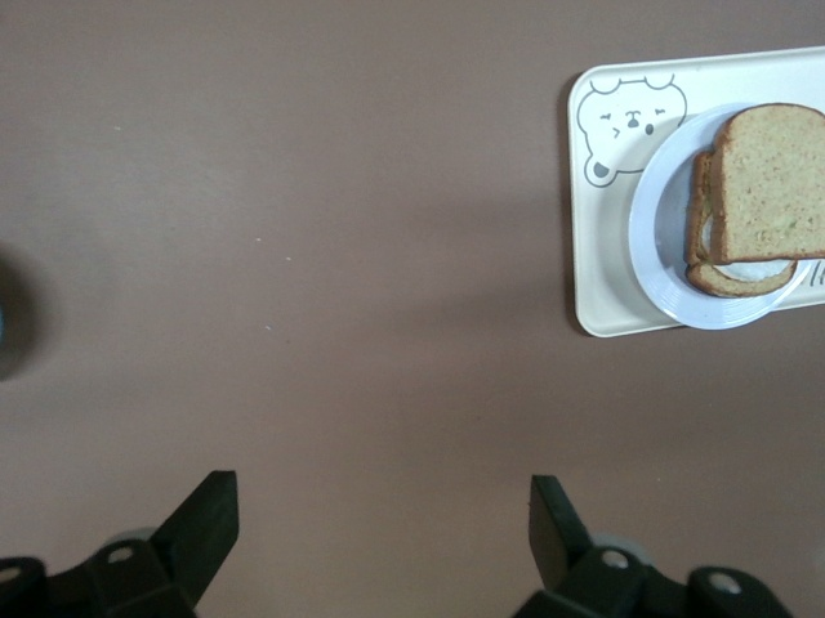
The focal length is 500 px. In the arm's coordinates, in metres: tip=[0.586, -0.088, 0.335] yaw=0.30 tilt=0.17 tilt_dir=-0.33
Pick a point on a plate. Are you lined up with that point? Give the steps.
Plate: pixel (659, 245)
Where the gripper would land: (359, 316)
Offset right in the picture ≈ 0.307 m
Offset up in the picture ≈ 0.061 m
Picture right, in the arm's axes = (cos(yaw), sin(yaw)) = (cos(0.30), sin(0.30)) = (0.955, 0.296)
Picture up, in the arm's axes = (-sin(yaw), cos(yaw)) = (-0.296, 0.955)
Move = offset right × picture right + offset up × picture up = 0.307 × (0.955, 0.296) + 0.061 × (-0.296, 0.955) = (0.275, 0.149) m
Goal = tip + move = (0.586, -0.088) + (0.275, 0.149) = (0.861, 0.061) m
Length of the move = √(0.275² + 0.149²) = 0.313 m
Lined up (within 0.02 m)? 0.313 ≥ 0.02, so no
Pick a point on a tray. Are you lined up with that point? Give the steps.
Tray: pixel (606, 295)
Where the gripper would land: (359, 316)
Offset right in the picture ≈ 0.258 m
Offset up in the picture ≈ 0.009 m
Picture right, in the arm's axes = (cos(yaw), sin(yaw)) = (cos(0.30), sin(0.30)) = (0.955, 0.296)
Picture up, in the arm's axes = (-sin(yaw), cos(yaw)) = (-0.296, 0.955)
Move = offset right × picture right + offset up × picture up = 0.258 × (0.955, 0.296) + 0.009 × (-0.296, 0.955) = (0.244, 0.085) m
Goal = tip + move = (0.586, -0.088) + (0.244, 0.085) = (0.830, -0.003) m
Length of the move = √(0.244² + 0.085²) = 0.258 m
Lined up (within 0.02 m)? 0.258 ≥ 0.02, so no
